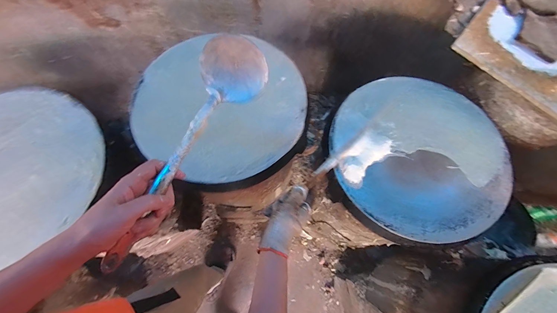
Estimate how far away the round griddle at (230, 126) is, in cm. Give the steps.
Edges: (129, 112), (307, 112)
Physical size ~ 38.5 cm
Size in pixels = 307 - 129 = 178 px
Focal length ~ 250 px
Distance from the camera = focal length * physical size / size in pixels = 250 * 38.5 / 178 = 54.1 cm
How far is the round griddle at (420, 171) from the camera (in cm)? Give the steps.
Edges: (328, 155), (510, 155)
Physical size ~ 39.1 cm
Size in pixels = 510 - 328 = 182 px
Distance from the camera = focal length * physical size / size in pixels = 250 * 39.1 / 182 = 53.7 cm
